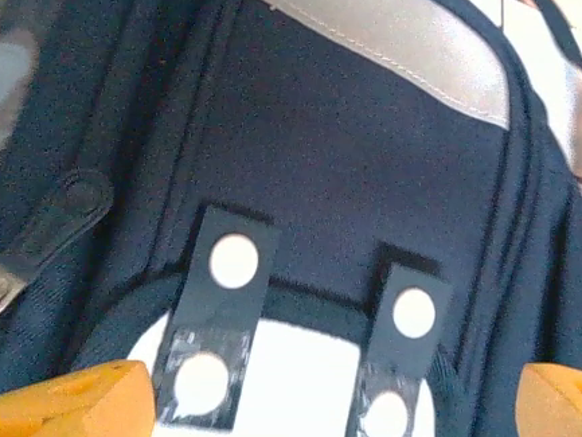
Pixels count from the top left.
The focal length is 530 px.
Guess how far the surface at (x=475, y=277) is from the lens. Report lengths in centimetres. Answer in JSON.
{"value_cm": 18.7}
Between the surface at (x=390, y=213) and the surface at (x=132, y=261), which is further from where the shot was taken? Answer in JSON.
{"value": "surface at (x=390, y=213)"}
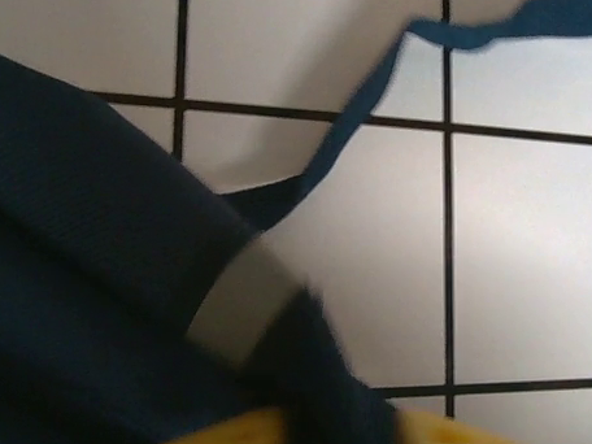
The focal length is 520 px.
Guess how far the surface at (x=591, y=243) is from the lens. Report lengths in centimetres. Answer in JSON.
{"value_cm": 20.1}
